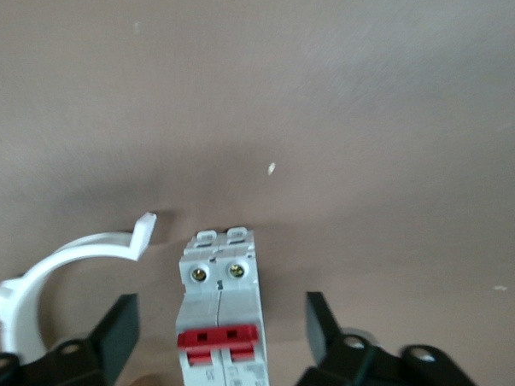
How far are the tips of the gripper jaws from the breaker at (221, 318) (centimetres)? 2.9 centimetres
